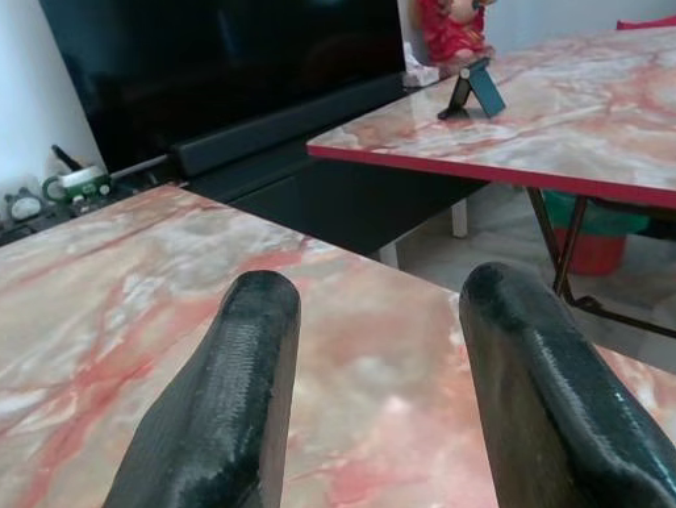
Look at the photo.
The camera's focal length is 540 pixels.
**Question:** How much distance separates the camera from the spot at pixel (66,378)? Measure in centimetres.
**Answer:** 39.3 cm

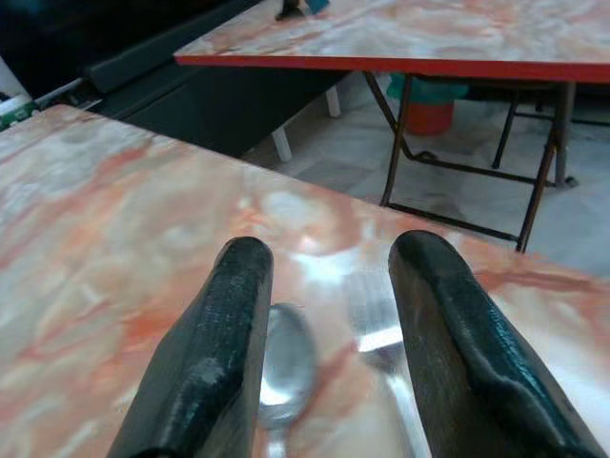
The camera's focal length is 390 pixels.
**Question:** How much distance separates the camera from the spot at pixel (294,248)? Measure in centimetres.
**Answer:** 26.8 cm

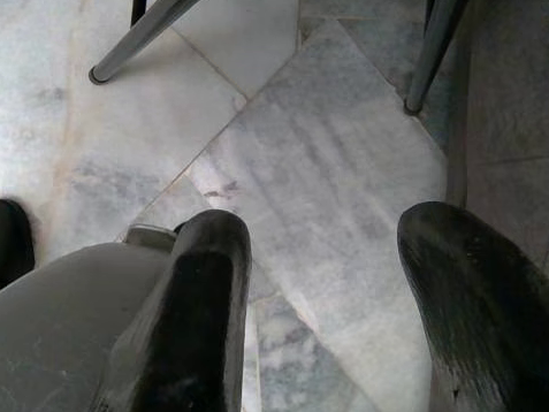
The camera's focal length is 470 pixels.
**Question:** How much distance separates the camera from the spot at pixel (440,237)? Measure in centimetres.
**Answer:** 8.4 cm

